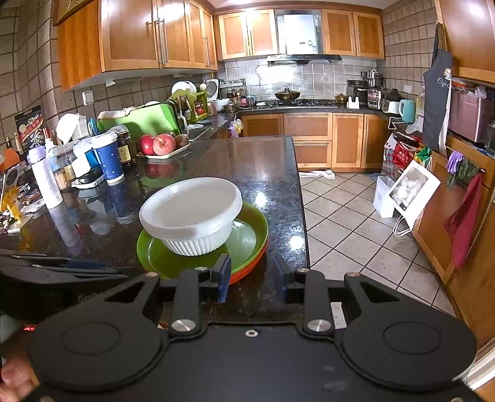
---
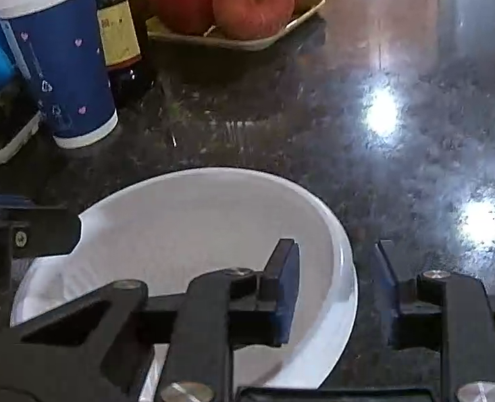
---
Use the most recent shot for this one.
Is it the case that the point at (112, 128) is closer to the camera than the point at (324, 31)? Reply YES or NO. YES.
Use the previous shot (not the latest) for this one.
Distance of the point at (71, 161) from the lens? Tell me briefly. The depth is 61.2 cm.
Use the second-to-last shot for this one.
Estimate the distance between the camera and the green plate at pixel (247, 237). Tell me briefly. The depth is 33.2 cm.
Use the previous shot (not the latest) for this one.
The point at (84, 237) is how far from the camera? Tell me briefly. Roughly 38.6 cm from the viewpoint.
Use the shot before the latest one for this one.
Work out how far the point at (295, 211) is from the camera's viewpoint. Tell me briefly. I'd say 40.9 cm.
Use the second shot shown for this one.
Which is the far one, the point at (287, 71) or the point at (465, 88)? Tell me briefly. The more distant is the point at (287, 71).
